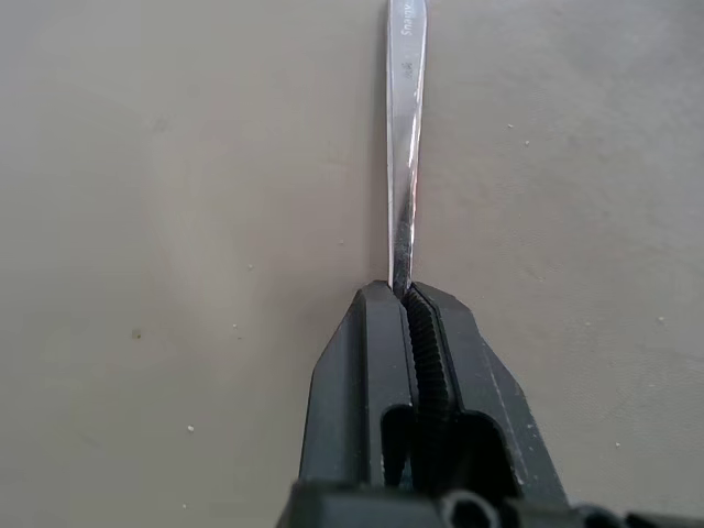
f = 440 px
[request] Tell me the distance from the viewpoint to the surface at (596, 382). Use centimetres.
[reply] 10.1 centimetres
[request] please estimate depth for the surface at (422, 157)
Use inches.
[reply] 4.3 inches
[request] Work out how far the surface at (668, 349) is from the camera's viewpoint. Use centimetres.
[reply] 10.2 centimetres
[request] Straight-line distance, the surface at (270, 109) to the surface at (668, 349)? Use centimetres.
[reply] 11.4 centimetres
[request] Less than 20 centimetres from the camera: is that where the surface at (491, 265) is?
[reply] yes
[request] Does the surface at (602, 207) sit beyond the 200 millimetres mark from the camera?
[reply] no
